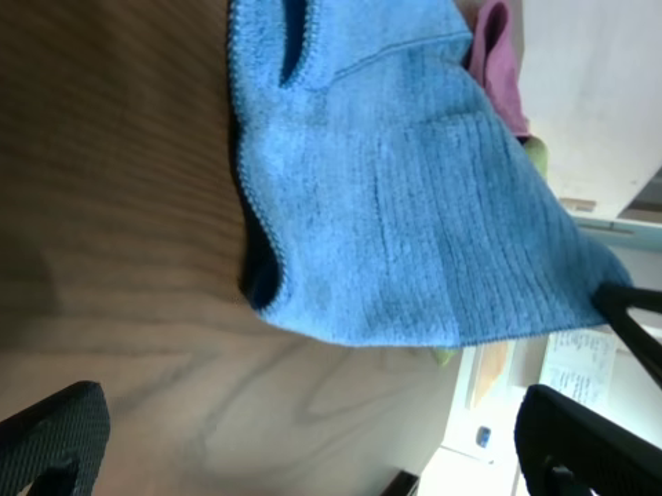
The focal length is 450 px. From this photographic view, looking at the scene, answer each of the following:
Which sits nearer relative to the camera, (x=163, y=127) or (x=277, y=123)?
(x=163, y=127)

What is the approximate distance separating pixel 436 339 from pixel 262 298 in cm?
13.7

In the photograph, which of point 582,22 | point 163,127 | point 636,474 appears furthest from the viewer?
point 582,22

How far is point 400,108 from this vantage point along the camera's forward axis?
280 mm

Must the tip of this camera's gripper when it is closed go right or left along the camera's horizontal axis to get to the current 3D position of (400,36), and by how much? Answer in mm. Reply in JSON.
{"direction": "right", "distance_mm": 45}

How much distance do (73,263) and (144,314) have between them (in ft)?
0.105

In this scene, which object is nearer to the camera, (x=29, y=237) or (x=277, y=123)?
(x=29, y=237)

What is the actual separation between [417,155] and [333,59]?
0.104m

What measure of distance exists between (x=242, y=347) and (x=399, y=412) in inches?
14.53

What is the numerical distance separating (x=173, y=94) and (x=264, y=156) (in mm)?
47

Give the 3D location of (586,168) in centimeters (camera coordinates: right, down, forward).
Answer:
(82.4, -25.6, 148.1)

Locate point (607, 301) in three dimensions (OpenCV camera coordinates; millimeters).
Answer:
(170, 33, 283)

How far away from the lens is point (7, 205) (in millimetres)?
96

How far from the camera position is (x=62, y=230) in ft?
0.358

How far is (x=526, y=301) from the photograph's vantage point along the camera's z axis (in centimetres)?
28.6

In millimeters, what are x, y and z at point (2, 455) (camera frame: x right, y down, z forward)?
(-48, 30, 62)

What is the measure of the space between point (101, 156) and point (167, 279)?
0.047 m

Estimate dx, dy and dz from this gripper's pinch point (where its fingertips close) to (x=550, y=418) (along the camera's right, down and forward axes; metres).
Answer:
(0.047, -0.002, -0.011)

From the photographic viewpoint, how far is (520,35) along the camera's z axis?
2.708ft

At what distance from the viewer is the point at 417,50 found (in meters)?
0.280

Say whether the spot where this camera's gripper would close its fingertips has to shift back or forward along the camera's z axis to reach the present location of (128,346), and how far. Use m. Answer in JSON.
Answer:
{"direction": "forward", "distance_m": 0.041}

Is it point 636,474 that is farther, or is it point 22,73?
point 22,73

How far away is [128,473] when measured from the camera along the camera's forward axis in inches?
5.78

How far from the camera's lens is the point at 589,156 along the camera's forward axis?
1.372m

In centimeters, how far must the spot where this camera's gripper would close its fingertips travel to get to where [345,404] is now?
25.8

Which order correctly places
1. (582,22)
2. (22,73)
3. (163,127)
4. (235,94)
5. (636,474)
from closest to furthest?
(636,474) → (22,73) → (163,127) → (235,94) → (582,22)

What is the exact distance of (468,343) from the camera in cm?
28.7
